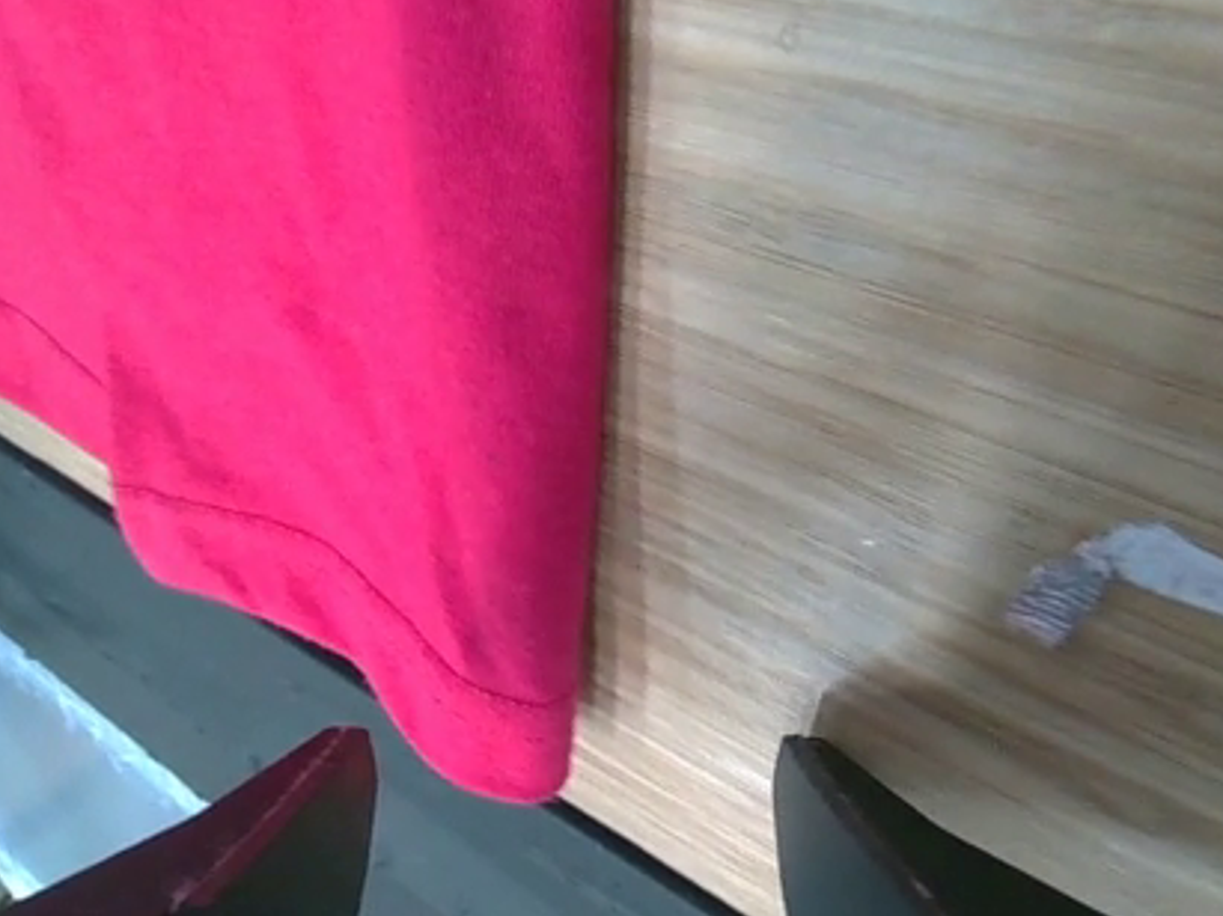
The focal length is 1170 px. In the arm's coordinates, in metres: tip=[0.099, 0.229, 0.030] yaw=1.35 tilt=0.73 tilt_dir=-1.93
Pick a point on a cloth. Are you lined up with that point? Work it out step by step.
Cloth: at (230, 179)
Going straight down, the gripper lands at: (663, 667)
Offset right in the image ≈ -0.072 m
Offset up in the image ≈ 0.050 m
Image right, in the arm's axes = (cos(yaw), sin(yaw)) = (cos(1.35), sin(1.35)) = (0.219, 0.976)
Image up, in the arm's axes = (-sin(yaw), cos(yaw)) = (-0.976, 0.219)
Move = offset right × image right + offset up × image up = -0.072 × (0.219, 0.976) + 0.050 × (-0.976, 0.219) = (-0.065, -0.059) m
New position = tip + move = (0.099, 0.229) + (-0.065, -0.059) = (0.034, 0.170) m
Length of the move = √((-0.065)² + (-0.059)²) = 0.088 m
Lined up (within 0.02 m)? 0.088 ≥ 0.02, so no
